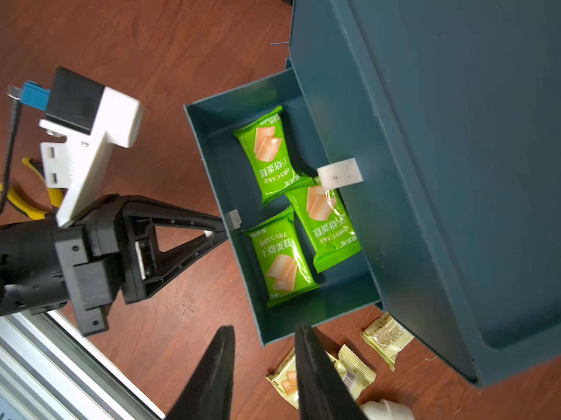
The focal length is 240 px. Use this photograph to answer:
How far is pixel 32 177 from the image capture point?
0.985 ft

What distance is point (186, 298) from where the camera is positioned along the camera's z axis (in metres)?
0.309

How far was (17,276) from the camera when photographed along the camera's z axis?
13.5cm

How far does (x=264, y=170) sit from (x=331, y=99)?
135 millimetres

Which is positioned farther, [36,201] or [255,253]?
[36,201]

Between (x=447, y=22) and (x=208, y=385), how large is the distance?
157 mm

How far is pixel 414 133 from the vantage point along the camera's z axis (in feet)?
0.332

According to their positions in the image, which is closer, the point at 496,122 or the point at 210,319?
the point at 496,122

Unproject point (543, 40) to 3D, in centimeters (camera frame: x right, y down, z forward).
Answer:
(11.4, -6.8, 10.8)

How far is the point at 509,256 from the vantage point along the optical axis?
10.0cm

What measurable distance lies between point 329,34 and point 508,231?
0.369 feet

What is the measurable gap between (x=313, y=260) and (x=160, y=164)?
0.768ft

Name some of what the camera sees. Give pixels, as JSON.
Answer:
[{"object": "drawer", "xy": [211, 163]}]

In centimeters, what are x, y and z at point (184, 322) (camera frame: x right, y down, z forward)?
(-12.8, 13.9, 30.7)

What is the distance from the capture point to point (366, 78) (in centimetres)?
10.1

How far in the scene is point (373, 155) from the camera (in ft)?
0.379

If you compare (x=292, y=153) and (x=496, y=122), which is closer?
(x=496, y=122)

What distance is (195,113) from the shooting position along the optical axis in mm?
224
